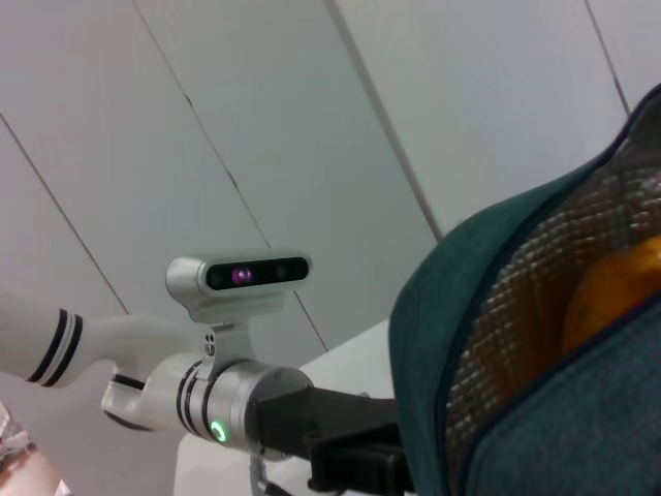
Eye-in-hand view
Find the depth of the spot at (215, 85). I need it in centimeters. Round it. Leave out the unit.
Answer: 135
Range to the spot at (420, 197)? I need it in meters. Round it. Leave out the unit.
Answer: 1.43
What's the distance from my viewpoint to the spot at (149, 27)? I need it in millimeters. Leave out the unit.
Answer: 1317
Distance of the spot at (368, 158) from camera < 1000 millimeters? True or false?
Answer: False.
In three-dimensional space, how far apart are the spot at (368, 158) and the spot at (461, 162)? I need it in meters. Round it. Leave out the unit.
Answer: 0.33
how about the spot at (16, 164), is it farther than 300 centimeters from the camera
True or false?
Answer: False.
